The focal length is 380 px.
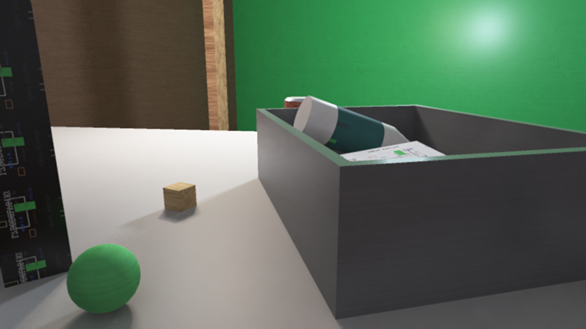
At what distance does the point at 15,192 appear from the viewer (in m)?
0.318

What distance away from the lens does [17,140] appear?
312 millimetres

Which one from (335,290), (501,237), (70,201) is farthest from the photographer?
(70,201)

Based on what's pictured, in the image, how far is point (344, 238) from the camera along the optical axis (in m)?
0.271

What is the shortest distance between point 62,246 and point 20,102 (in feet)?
0.435

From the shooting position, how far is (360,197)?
0.873ft

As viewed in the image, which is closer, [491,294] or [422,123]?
[491,294]

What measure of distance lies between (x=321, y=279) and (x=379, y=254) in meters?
0.061

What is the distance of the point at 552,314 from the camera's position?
11.46 inches

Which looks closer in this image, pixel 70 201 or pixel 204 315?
pixel 204 315

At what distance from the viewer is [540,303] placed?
0.306 meters

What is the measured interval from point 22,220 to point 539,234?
1.434ft

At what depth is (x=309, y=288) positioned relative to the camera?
32.7 cm

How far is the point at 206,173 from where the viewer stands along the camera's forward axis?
2.267ft

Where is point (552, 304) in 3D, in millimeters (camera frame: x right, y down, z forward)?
(208, 113, 304)

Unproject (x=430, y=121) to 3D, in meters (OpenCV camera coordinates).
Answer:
(0.233, -0.074, 0.645)

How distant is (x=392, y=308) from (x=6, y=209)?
1.073ft
